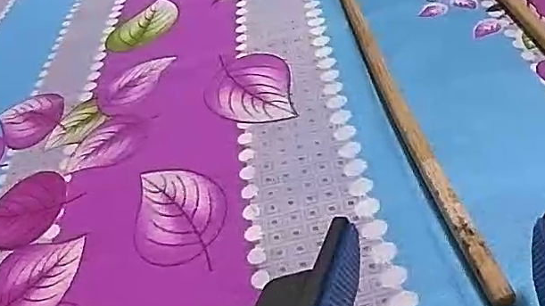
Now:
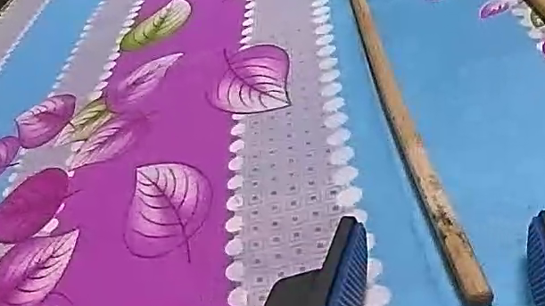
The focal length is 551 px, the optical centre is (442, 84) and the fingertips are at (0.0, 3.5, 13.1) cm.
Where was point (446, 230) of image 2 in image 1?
[468, 239]
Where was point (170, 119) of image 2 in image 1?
[170, 124]
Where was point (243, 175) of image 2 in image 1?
[256, 184]
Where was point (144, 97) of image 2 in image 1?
[139, 101]
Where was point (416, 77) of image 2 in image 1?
[419, 92]
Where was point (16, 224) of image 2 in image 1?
[12, 229]
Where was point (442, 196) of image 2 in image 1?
[461, 208]
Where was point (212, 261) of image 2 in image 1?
[235, 270]
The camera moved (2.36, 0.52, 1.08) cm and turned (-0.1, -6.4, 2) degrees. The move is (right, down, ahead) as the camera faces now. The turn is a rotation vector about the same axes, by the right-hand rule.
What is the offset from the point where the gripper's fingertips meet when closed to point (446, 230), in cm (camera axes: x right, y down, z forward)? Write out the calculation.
Match in image 1: (468, 239)
Lens distortion: small
With the camera's turn undone = (468, 239) rotated by (0.1, 6.4, -2) degrees = (536, 238)
Disparity in x = 536 - 446 = 90 px
Pixels from centre = 536 - 442 = 94 px
Depth = (focal length · move right - pixels from centre · move ahead) / disparity = (551 · 2.36 - 94 · 1.08) / 90 = (1300.36 - 101.52) / 90 = 1198.84 / 90 = 13.3 cm
Right of the camera = (x - centre x) · depth / focal length = (446 - 442) · 13.3 / 551 = 0.1 cm
Down from the camera = (y - centre y) · depth / focal length = (230 - 84) · 13.3 / 551 = 3.5 cm
Offset = (right, down, depth) - fingertips = (0.1, 3.5, 13.3) - (0.0, 3.5, 13.1) = (0.1, 0.0, 0.2) cm
Would closing now pinch that exact spot? yes
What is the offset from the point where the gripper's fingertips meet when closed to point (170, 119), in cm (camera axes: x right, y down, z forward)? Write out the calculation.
Match in image 1: (170, 124)
Lens distortion: large, but it has little effect on this depth
With the camera's turn undone = (170, 124) rotated by (0.1, 6.4, -2) degrees = (244, 129)
Disparity in x = 244 - 170 = 74 px
Pixels from centre = 244 - 442 = -198 px
Depth = (focal length · move right - pixels from centre · move ahead) / disparity = (551 · 2.36 - (-198) · 1.08) / 74 = (1300.36 - (-213.84)) / 74 = 1514.2 / 74 = 20.5 cm
Right of the camera ≈ -11.1 cm
Down from the camera ≈ 1.4 cm
Offset = (right, down, depth) - fingertips = (-11.1, 1.4, 20.5) - (0.0, 3.5, 13.1) = (-11.1, -2.1, 7.4) cm
Would closing now pinch that exact spot? no
